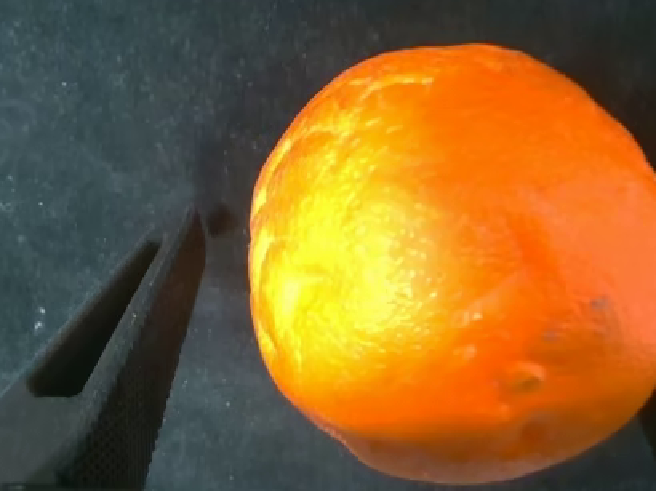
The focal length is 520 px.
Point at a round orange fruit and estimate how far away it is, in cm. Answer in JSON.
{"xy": [471, 279], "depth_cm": 6.2}
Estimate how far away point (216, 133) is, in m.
0.118
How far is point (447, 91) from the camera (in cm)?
7.1
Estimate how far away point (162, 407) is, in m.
0.099
